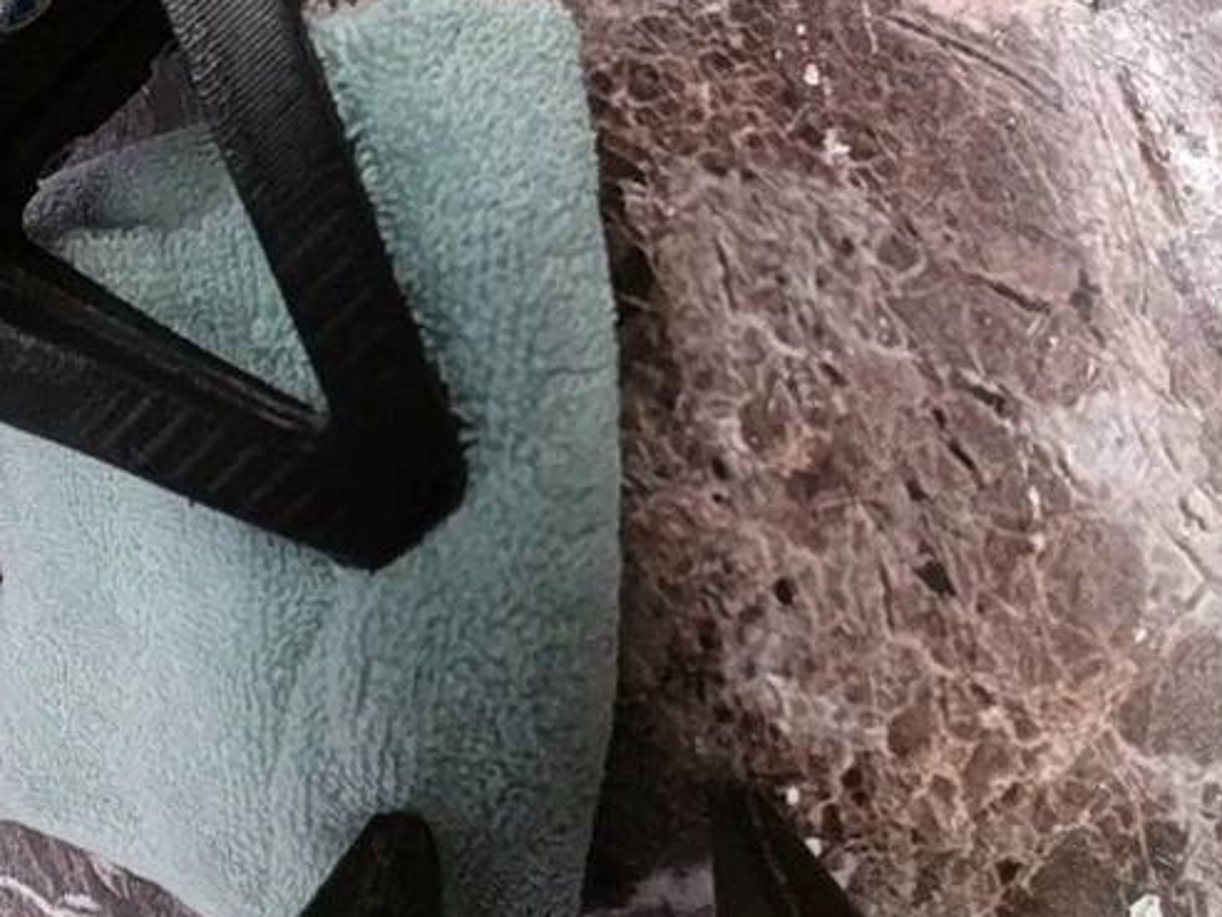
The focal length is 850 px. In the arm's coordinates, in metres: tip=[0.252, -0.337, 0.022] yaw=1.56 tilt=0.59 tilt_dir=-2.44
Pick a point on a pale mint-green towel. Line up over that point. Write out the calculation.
Pale mint-green towel: at (182, 697)
Where the gripper would land: (576, 841)
Error right in the picture ≈ -0.060 m
Error up in the picture ≈ 0.010 m
Picture right, in the arm's axes = (cos(yaw), sin(yaw)) = (cos(1.56), sin(1.56)) = (0.011, 1.000)
Picture up, in the arm's axes = (-sin(yaw), cos(yaw)) = (-1.000, 0.011)
Move = error right * picture right + error up * picture up = -0.060 * (0.011, 1.000) + 0.010 * (-1.000, 0.011) = (-0.011, -0.060) m
New position = tip + move = (0.252, -0.337) + (-0.011, -0.060) = (0.241, -0.397) m
Length of the move = sqrt((-0.011)^2 + (-0.060)^2) = 0.061 m
Lined up already (within 0.02 m)? 0.061 >= 0.02, so no
